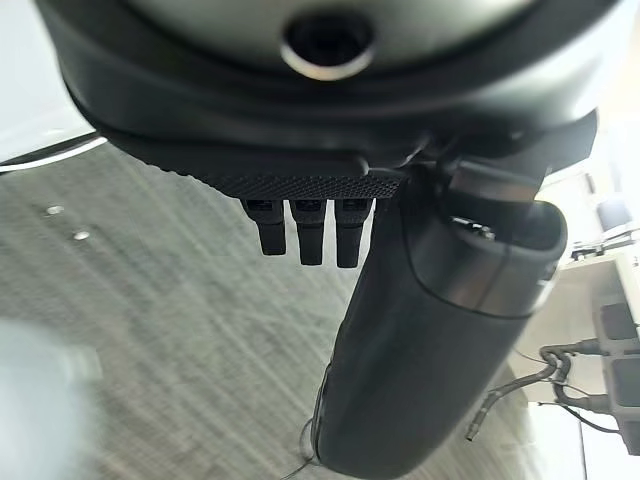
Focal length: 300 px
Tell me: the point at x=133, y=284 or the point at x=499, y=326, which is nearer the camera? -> In this photo, of the point at x=133, y=284 and the point at x=499, y=326, the one closer to the camera is the point at x=499, y=326.
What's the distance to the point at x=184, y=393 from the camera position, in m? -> From the lens, the point at x=184, y=393 is about 0.587 m away.
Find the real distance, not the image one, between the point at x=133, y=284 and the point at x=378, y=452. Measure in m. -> The distance from the point at x=133, y=284 to the point at x=378, y=452 is 0.619 m.
